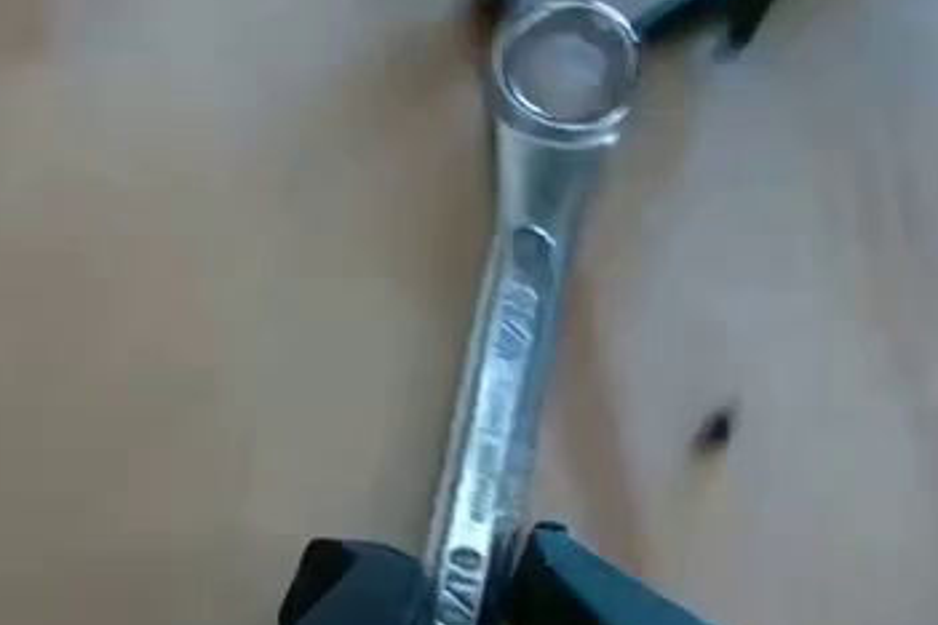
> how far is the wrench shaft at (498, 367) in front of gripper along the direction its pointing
0.3 in.
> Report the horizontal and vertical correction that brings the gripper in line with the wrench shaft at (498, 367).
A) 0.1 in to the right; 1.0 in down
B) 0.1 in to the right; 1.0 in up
B
